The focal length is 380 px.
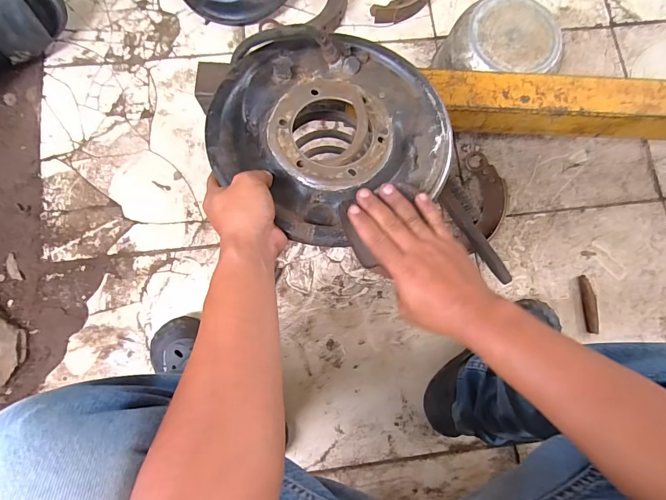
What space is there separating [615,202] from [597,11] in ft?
1.407

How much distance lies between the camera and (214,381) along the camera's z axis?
0.258 meters

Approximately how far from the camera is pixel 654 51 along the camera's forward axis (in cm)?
79.7

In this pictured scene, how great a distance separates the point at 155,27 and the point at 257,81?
0.510m

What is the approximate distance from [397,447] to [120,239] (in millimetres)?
620

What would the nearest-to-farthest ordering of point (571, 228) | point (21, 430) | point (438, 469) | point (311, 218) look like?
1. point (21, 430)
2. point (311, 218)
3. point (438, 469)
4. point (571, 228)

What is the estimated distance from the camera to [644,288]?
709 millimetres

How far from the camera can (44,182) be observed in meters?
0.722

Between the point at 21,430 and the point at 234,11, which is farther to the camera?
the point at 234,11

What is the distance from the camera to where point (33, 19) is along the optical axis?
2.260 feet

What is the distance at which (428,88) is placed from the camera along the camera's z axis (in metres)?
0.446

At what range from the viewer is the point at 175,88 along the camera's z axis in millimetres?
761

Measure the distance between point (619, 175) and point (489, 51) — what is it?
37.6cm

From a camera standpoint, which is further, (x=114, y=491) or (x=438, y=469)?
(x=438, y=469)

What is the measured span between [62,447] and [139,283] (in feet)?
1.681

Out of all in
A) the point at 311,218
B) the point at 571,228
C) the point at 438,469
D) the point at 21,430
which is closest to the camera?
the point at 21,430

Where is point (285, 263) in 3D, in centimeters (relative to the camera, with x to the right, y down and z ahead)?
(-8.8, 2.5, 70.5)

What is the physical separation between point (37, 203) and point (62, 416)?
0.652 m

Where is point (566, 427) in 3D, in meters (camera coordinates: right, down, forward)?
(0.171, 0.130, 0.274)

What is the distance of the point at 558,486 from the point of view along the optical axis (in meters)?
0.313

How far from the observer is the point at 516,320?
31.0 cm

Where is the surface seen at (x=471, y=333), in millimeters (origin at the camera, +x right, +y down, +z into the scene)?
(119, 71, 322)

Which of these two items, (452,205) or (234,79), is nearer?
(234,79)
